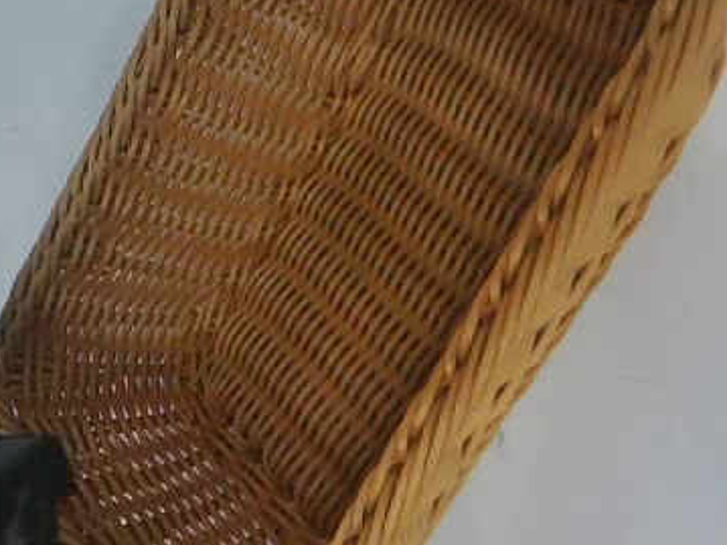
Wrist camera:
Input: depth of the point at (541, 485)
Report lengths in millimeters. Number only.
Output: 330
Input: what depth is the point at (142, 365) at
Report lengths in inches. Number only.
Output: 16.5
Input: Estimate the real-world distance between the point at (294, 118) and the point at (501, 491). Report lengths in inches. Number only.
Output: 6.2
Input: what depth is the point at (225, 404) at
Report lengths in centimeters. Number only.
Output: 42.0
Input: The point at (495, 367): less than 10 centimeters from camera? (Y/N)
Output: N
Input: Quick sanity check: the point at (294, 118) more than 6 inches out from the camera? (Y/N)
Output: Y
